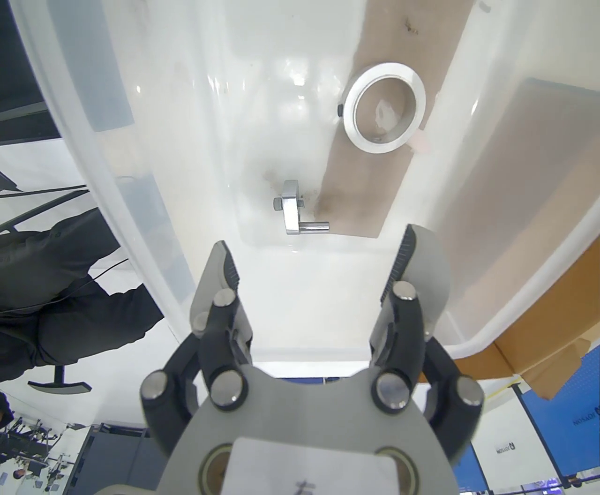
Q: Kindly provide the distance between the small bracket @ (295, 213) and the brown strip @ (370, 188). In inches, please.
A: 2.5
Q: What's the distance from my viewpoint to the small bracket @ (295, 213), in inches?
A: 6.3
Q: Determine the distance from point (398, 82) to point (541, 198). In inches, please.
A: 4.0
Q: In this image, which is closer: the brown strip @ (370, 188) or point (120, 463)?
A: brown strip @ (370, 188)
